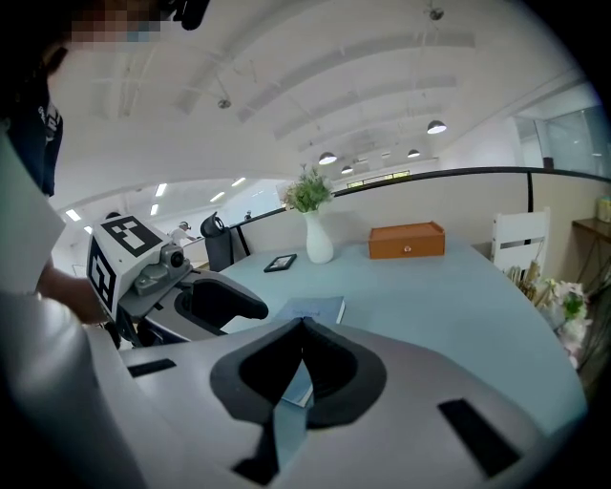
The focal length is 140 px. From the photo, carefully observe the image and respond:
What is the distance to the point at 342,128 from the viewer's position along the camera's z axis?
3629 millimetres

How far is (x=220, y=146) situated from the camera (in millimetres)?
2379

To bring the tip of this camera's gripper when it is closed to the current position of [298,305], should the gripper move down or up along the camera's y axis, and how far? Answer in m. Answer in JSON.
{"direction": "down", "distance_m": 0.082}

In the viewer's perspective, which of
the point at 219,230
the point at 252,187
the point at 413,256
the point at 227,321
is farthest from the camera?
the point at 252,187

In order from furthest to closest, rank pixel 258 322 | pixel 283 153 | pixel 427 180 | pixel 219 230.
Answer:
pixel 283 153 > pixel 219 230 > pixel 427 180 > pixel 258 322

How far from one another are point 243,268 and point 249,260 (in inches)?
5.87

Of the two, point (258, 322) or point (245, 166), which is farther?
point (245, 166)

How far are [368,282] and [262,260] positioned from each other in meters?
0.619

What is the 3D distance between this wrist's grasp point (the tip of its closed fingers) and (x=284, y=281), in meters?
0.393

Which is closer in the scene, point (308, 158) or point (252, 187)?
point (308, 158)

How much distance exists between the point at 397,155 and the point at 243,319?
6.628 m

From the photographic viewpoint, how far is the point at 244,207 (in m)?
5.432

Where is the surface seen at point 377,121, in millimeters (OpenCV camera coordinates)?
(2350, -4051, 3439)

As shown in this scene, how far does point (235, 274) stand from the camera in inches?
27.32

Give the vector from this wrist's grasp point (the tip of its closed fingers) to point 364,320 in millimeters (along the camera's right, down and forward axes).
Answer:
(119, 82, 136)

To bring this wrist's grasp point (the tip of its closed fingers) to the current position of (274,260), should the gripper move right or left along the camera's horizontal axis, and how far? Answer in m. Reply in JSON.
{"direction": "left", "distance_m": 0.142}

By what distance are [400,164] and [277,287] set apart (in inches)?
257.23

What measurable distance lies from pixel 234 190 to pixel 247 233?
16.736ft

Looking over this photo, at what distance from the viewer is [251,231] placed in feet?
3.308

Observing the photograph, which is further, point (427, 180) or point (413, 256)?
point (427, 180)

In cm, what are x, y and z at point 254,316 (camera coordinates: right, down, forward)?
(-5.9, 8.1, 15.7)

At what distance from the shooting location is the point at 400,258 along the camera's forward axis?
0.413 meters

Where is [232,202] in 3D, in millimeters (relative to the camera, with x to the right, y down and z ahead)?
(-2923, -1844, 5387)

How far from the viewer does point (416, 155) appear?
394.9 centimetres

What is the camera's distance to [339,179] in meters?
5.653

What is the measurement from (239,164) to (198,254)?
2308mm

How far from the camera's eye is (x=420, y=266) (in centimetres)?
33.5
